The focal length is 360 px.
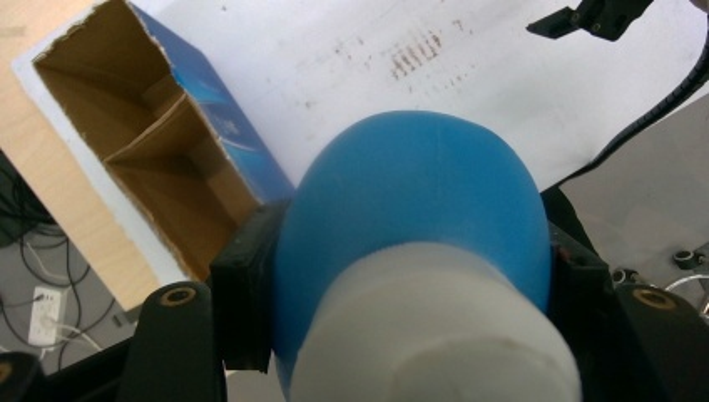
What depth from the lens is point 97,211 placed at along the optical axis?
1.702 feet

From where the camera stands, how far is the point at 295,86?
473mm

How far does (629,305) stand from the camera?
6.5 cm

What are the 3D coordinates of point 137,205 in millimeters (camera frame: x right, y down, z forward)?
(-198, 3, 330)

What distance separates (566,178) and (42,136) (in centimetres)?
73.7

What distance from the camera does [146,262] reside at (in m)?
0.530

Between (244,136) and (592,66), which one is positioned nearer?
(244,136)

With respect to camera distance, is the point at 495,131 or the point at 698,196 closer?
the point at 495,131

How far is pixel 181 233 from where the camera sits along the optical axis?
0.366m

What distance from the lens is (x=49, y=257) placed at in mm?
1257

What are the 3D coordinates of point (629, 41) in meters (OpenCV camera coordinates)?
(0.362, -0.212, 0.474)

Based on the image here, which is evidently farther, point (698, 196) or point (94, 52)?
point (698, 196)

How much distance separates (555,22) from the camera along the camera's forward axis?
1.045 ft

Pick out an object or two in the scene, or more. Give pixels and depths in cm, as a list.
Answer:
- divider (154, 139): 35.1 cm

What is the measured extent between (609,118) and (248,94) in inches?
19.18

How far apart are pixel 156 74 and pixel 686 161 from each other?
4.558ft

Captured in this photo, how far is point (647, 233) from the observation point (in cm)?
111.7

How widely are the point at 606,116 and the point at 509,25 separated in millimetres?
183
